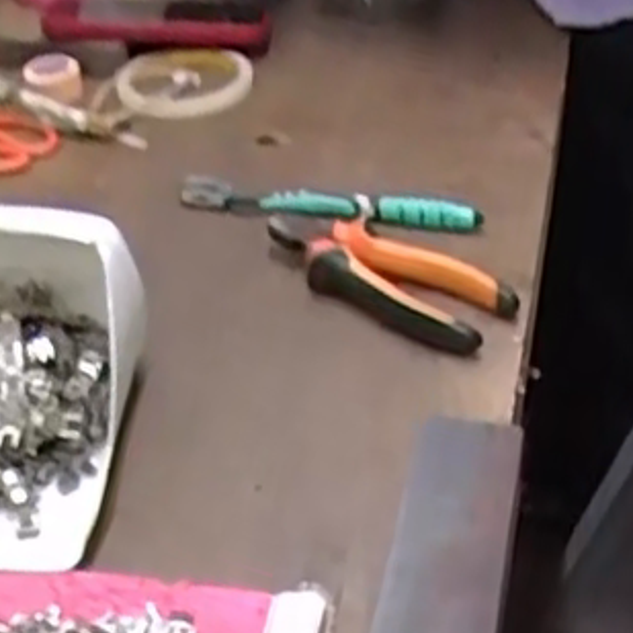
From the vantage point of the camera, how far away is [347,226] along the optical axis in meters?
0.679

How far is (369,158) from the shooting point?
0.815 metres

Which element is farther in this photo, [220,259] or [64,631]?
[220,259]

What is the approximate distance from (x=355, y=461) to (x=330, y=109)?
1.146 ft

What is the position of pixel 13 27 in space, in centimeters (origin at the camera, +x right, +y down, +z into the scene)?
(-25.4, -24.2, 103.2)

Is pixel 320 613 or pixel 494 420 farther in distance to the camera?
pixel 494 420

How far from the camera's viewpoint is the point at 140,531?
0.538 m

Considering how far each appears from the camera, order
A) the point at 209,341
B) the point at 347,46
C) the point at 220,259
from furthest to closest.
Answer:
1. the point at 347,46
2. the point at 220,259
3. the point at 209,341

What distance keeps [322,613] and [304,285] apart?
0.246m

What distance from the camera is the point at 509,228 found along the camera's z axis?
0.711 m

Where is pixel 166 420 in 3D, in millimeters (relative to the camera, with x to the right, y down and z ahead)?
(-72, 51, 584)

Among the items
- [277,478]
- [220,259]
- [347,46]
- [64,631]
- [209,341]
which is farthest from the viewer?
[347,46]

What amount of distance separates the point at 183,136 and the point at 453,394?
32.9 centimetres

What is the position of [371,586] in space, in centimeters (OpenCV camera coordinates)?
(2.3, 11.2, 49.5)

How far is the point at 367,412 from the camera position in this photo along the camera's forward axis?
1.909 ft

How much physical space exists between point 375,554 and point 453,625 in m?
0.050

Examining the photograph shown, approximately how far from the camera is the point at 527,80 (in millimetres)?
842

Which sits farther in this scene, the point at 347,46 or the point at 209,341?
the point at 347,46

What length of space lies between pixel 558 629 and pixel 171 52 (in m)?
0.670

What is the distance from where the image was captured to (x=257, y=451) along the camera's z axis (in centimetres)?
57.2

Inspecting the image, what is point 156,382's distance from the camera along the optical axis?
59.7 cm

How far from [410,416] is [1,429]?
0.614 feet

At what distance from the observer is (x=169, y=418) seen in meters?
0.585
